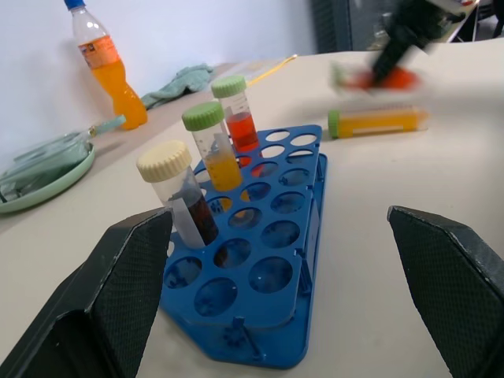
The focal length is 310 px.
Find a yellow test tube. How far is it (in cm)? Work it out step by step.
Location: (349, 124)
Edges: (328, 124), (424, 119)
Span in the image = √((424 - 328)² + (124 - 119)²) = 96 px
Physical span ≈ 11.0 cm
Depth = focal length × physical span / span in the image = 310 × 11.0 / 96 = 35.5 cm
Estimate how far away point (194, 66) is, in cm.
93.2
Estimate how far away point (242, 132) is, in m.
0.33
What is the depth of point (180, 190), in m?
0.20
